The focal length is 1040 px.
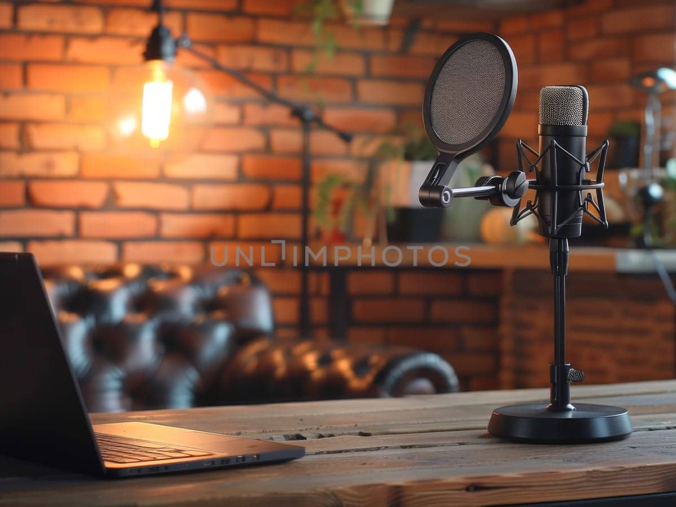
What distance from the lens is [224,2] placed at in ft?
9.70

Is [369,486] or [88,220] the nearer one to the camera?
[369,486]

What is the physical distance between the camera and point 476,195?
3.61ft

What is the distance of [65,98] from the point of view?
2788 millimetres

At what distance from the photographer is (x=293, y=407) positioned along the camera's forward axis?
4.61 ft

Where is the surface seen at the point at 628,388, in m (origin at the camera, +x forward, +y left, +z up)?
(1.58, -0.44, -0.20)

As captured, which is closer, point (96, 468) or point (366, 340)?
point (96, 468)

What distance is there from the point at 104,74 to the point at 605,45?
4.60 feet

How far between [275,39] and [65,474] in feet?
7.39

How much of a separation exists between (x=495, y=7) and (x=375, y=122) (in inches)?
19.3

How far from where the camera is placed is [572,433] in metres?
1.09

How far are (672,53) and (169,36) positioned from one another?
135 centimetres

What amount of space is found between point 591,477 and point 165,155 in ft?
6.03

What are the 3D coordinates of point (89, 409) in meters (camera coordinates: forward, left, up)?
(2.30, 0.55, -0.34)

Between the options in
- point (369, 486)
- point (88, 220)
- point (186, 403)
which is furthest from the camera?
point (88, 220)

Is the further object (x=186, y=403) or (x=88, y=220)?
(x=88, y=220)

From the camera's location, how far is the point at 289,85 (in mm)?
3033

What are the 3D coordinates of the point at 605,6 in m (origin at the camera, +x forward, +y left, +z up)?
(2.95, -0.76, 0.70)

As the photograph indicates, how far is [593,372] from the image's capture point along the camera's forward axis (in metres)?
3.01

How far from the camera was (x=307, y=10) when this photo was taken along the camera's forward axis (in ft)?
9.91

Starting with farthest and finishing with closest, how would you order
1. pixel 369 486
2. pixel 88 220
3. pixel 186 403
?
pixel 88 220, pixel 186 403, pixel 369 486

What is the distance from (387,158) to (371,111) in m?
0.29

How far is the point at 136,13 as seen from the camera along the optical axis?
286cm
